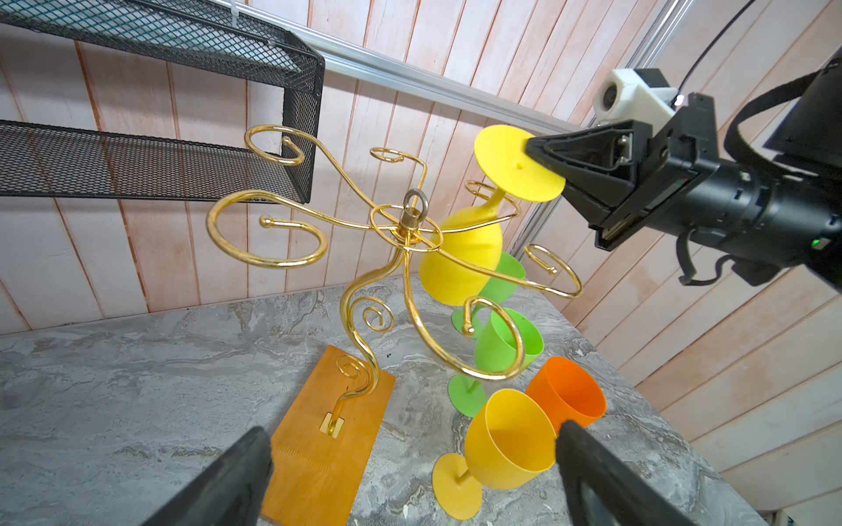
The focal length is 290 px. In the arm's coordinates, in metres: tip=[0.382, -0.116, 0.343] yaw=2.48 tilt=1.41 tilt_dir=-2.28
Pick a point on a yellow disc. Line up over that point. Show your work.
Yellow disc: pixel (536, 185)
Going straight down, the gripper lands: below the picture
Error right in the picture ≈ 0.080 m
Error up in the picture ≈ 0.156 m
Picture right, in the arm's axes = (cos(yaw), sin(yaw)) = (cos(2.48), sin(2.48)) = (-0.789, 0.614)
Picture up, in the arm's axes = (-sin(yaw), cos(yaw)) = (-0.614, -0.789)
Move = error right · picture right + error up · picture up = 0.080 · (-0.789, 0.614) + 0.156 · (-0.614, -0.789) = (-0.159, -0.074) m
New position = tip + move = (0.382, -0.116) + (-0.159, -0.074) = (0.223, -0.190) m
Distance to move = √((-0.159)² + (-0.074)²) = 0.175 m
Lined up before moving (within 0.02 m)? 0.175 ≥ 0.02, so no
